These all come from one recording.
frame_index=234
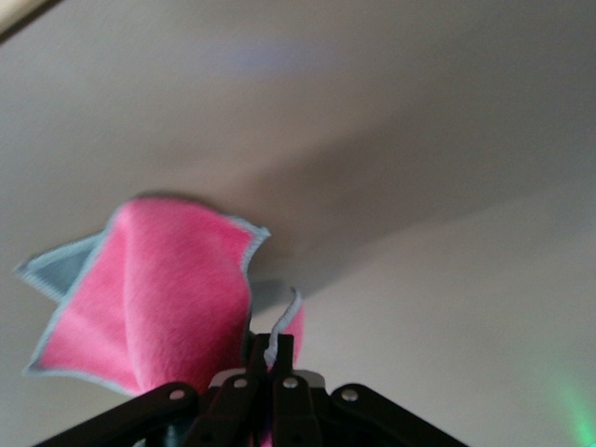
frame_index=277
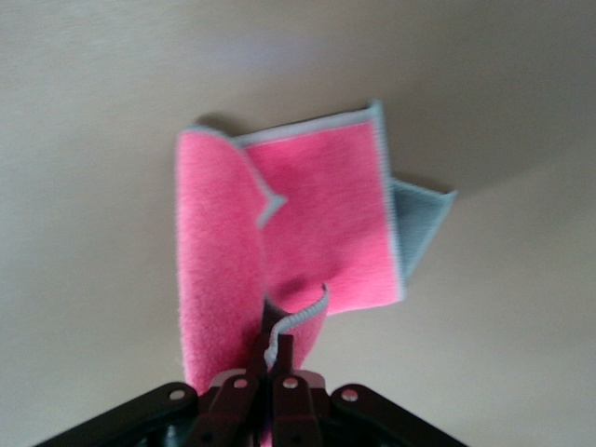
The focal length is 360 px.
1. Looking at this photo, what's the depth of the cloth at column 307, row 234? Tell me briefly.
18.6 centimetres or so.
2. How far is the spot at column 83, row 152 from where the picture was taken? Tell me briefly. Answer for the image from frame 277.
Somewhere near 18.6 centimetres.
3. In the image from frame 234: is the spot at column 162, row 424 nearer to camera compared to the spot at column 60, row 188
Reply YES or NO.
YES
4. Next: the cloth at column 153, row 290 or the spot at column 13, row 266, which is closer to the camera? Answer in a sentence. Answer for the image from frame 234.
That's the cloth at column 153, row 290.
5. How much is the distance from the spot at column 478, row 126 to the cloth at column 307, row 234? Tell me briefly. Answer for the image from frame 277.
Estimated: 10.7 centimetres.
